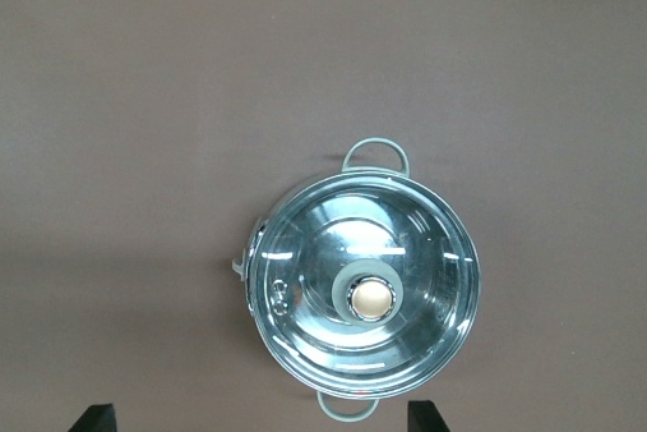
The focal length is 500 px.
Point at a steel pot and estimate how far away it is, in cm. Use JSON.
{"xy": [366, 293], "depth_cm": 46.6}
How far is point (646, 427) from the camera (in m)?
0.66
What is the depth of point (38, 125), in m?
0.63
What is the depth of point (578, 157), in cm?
63.5
